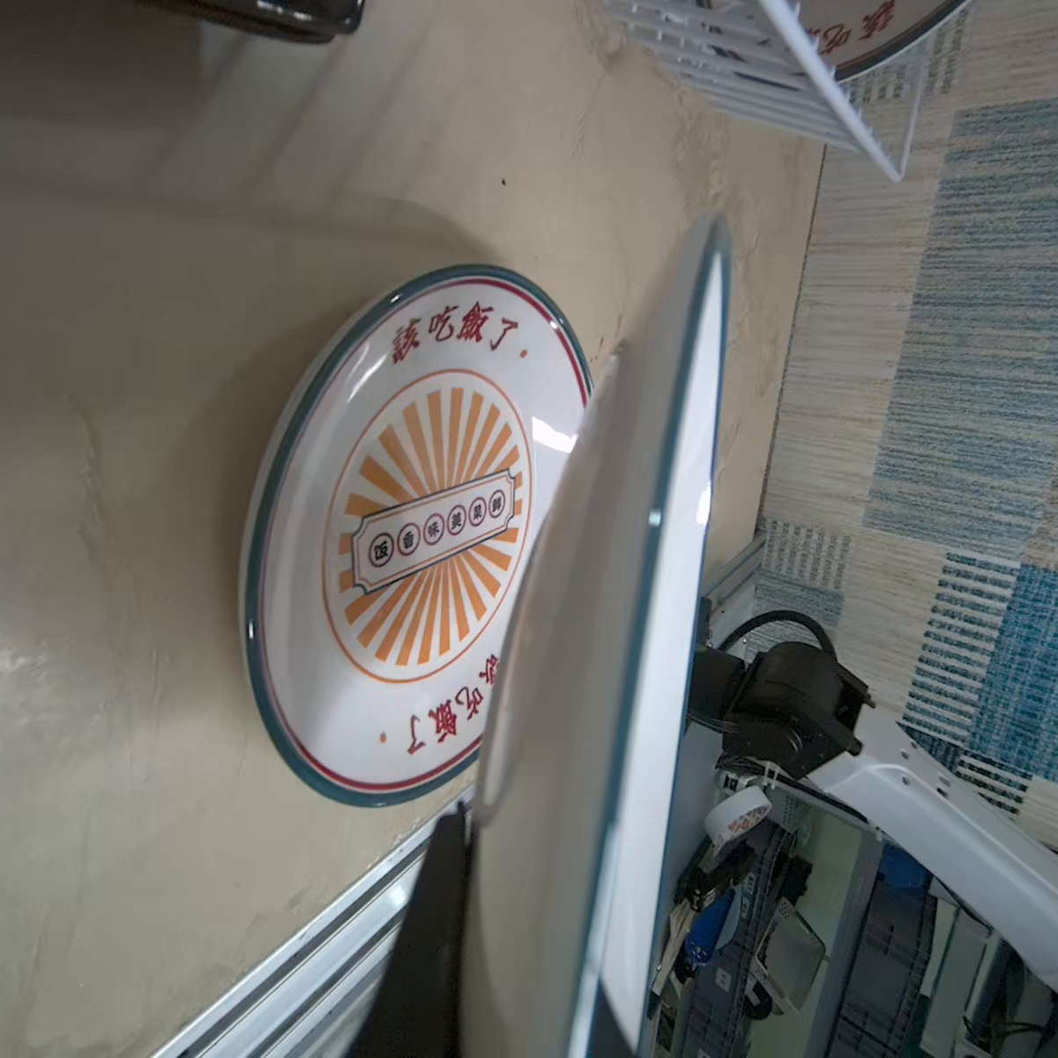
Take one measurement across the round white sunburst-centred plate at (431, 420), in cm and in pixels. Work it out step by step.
Actual size ≈ 17.7 cm
Opposite edges: (312, 786), (477, 266)
Size in pixels = √((477 - 312)² + (786 - 266)²) = 546 px
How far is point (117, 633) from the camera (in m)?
0.169
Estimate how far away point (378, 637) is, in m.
0.227
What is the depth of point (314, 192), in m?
0.187
